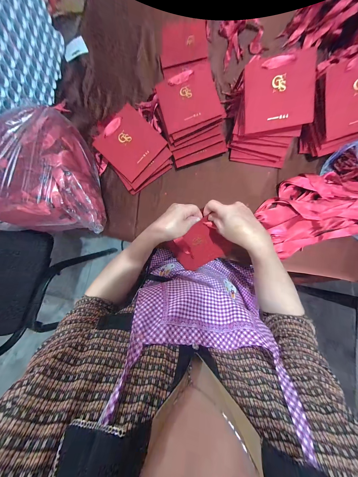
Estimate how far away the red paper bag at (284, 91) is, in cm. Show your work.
Opposite edges: (294, 50), (294, 126)
Real size ≈ 17.0 cm
Size in the image = 126 − 50 = 76 px
Focal length ≈ 160 px
Depth = focal length × real size ÷ size in the image = 160 × 17.0 ÷ 76 = 35.8 cm
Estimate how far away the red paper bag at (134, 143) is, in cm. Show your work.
Opposite edges: (117, 113), (159, 153)
Real size ≈ 15.2 cm
Size in the image = √((159 − 117)² + (153 − 113)²) = 58 px
Depth = focal length × real size ÷ size in the image = 160 × 15.2 ÷ 58 = 41.9 cm
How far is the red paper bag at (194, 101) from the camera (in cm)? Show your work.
Opposite edges: (172, 67), (193, 131)
Real size ≈ 17.1 cm
Size in the image = √((193 − 172)² + (131 − 67)²) = 67 px
Depth = focal length × real size ÷ size in the image = 160 × 17.1 ÷ 67 = 40.8 cm
